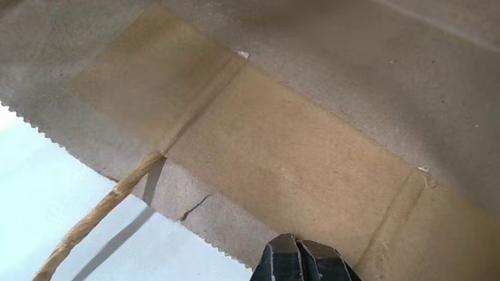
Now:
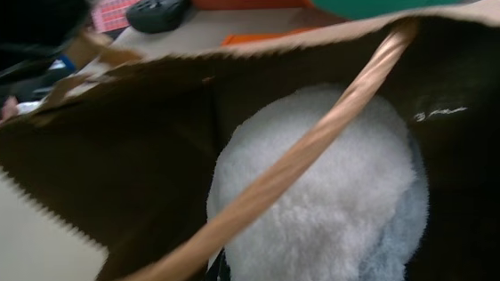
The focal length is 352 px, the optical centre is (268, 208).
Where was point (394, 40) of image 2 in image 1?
out of view
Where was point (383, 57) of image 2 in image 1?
out of view
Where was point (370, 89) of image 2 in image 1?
out of view
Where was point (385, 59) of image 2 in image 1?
out of view
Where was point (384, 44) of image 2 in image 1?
out of view
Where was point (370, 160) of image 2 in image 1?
out of view
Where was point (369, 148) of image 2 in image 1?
out of view
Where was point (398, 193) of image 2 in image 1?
out of view
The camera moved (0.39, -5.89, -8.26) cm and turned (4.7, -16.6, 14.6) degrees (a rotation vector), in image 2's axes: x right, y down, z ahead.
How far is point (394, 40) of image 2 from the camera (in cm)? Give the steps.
Match in image 1: out of view, so can't triangulate
Estimated depth ≈ 6.3 cm
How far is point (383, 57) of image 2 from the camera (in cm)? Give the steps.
Match in image 1: out of view, so can't triangulate
Estimated depth ≈ 6.3 cm
